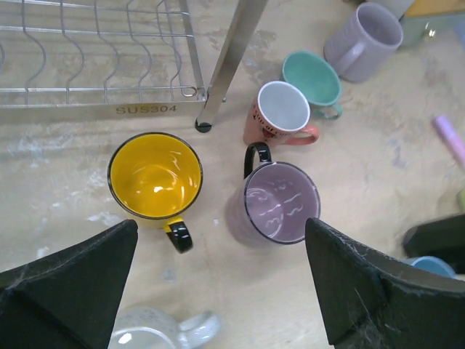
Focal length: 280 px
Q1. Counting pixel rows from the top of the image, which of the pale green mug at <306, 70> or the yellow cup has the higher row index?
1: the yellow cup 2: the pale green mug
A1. 1

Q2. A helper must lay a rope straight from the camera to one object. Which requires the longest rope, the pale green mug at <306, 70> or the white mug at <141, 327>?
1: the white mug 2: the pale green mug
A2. 2

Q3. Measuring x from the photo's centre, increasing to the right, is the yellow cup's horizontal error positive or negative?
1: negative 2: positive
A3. 1

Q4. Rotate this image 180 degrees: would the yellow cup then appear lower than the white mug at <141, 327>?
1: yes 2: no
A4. 1

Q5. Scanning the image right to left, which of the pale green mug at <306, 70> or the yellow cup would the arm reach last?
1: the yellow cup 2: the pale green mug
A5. 1

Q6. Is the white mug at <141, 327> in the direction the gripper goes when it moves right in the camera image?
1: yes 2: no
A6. 2

